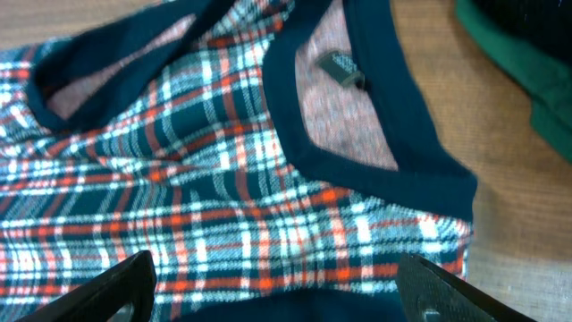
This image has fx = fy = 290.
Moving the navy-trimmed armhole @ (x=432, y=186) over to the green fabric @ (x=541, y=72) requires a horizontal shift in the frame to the right.
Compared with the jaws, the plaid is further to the left in the image.
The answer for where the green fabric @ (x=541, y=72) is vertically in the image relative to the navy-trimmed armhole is up.
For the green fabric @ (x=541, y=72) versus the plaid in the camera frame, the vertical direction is up.
